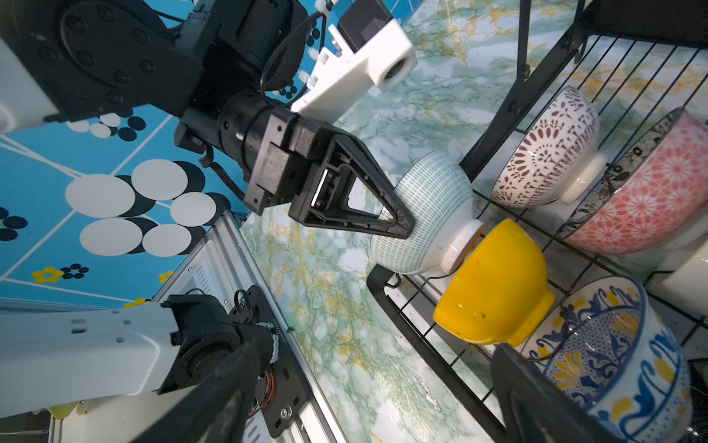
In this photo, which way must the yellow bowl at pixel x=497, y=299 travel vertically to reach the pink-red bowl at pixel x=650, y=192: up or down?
Up
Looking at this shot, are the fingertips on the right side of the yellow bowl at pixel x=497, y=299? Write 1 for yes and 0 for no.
0
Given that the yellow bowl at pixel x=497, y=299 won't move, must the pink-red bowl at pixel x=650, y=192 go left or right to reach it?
Left
